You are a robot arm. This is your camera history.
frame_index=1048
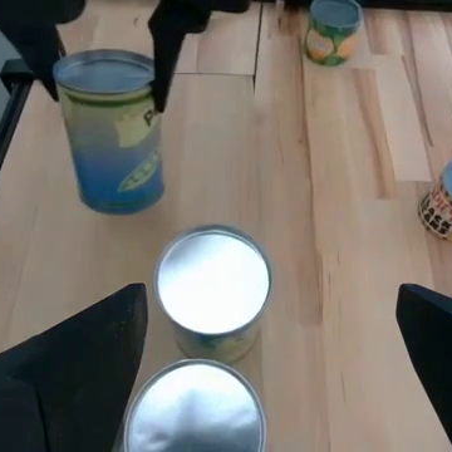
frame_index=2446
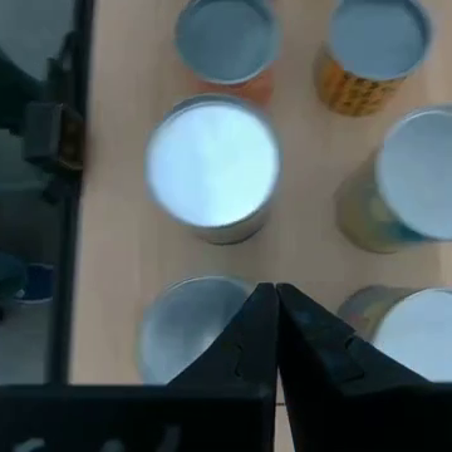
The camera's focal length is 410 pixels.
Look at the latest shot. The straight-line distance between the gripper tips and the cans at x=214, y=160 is 11.0 centimeters.
